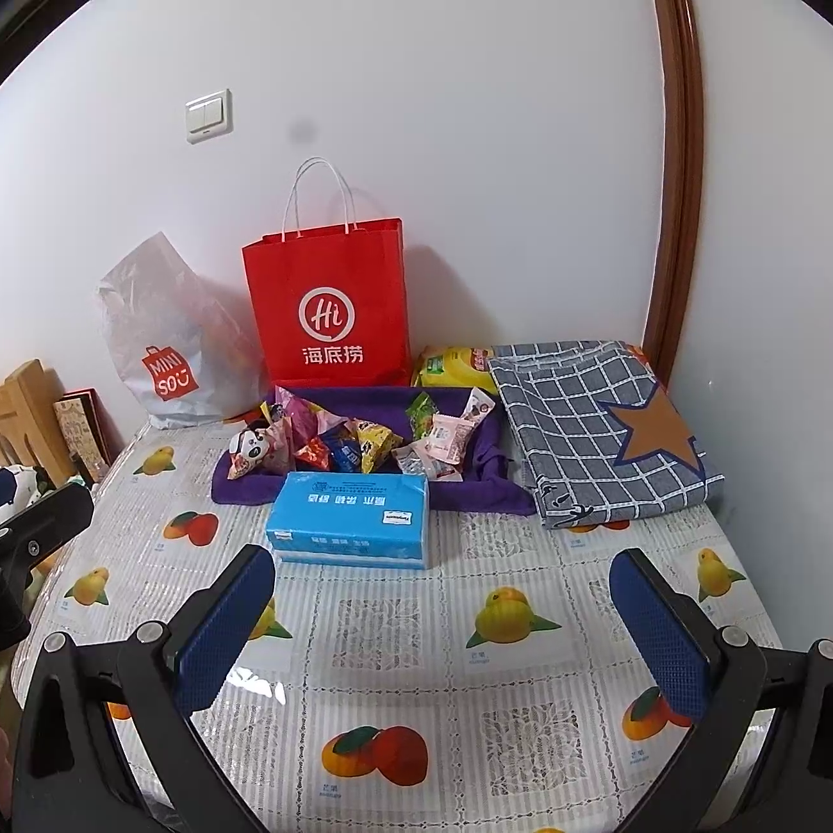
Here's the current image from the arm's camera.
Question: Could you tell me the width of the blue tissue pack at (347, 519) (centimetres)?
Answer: Looks like 9.4 centimetres.

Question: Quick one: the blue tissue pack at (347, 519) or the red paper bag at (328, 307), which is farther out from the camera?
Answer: The red paper bag lies farther out.

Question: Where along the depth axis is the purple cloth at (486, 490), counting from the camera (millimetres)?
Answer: About 428 millimetres from the camera.

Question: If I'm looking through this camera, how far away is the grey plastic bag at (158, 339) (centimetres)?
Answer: About 46.3 centimetres from the camera.

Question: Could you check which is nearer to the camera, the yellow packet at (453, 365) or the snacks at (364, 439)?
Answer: The snacks is closer.

